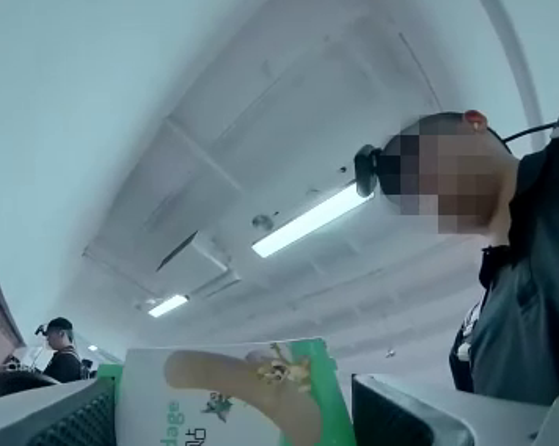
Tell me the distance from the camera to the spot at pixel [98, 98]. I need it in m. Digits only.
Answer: 0.77
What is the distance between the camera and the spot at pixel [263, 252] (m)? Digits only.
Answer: 2.42
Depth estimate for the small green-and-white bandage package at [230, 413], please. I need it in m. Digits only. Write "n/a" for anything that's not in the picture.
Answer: 0.07
